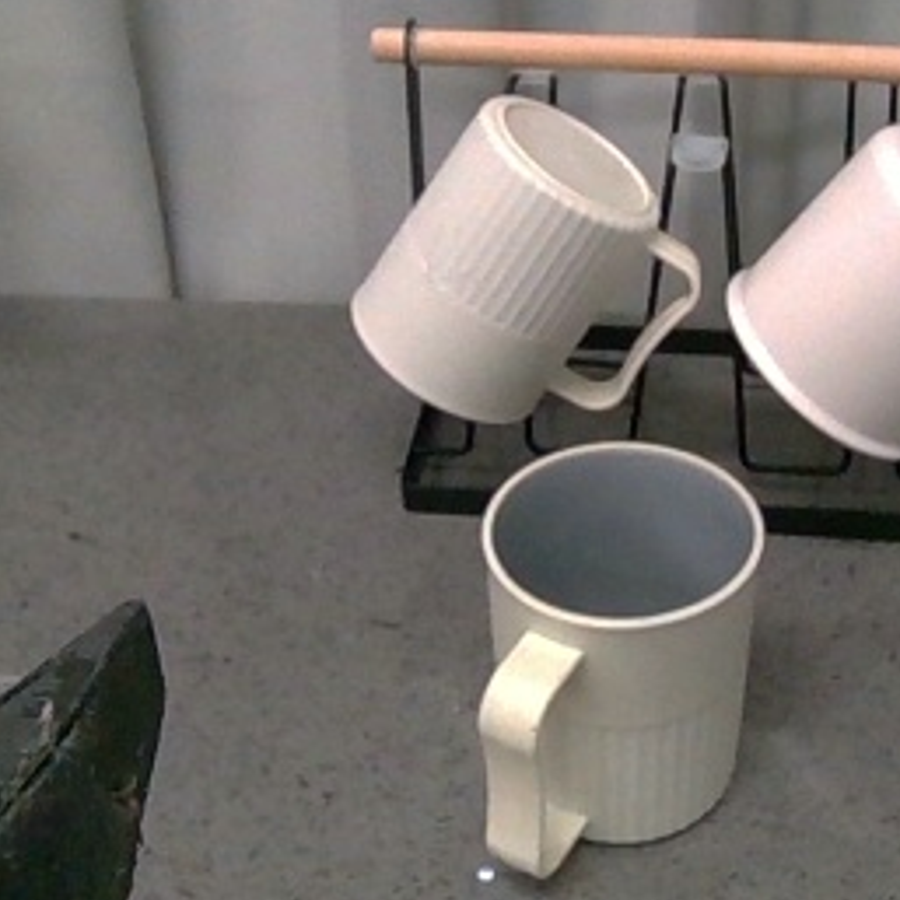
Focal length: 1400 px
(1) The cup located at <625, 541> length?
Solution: ~121 mm
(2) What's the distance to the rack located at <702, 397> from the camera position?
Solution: ~635 mm
